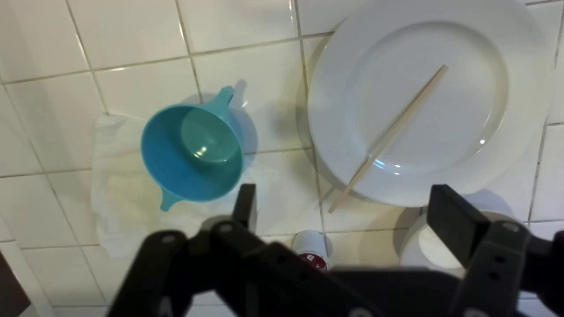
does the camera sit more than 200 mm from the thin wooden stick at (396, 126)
yes
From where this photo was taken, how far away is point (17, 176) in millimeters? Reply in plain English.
Close to 410 mm.
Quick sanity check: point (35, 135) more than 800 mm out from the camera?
no
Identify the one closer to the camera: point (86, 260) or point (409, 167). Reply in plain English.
It looks like point (409, 167) is nearer.
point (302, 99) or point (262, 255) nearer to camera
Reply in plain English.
Point (262, 255) is closer to the camera.
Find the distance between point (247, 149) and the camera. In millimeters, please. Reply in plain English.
Somewhere near 357 mm.
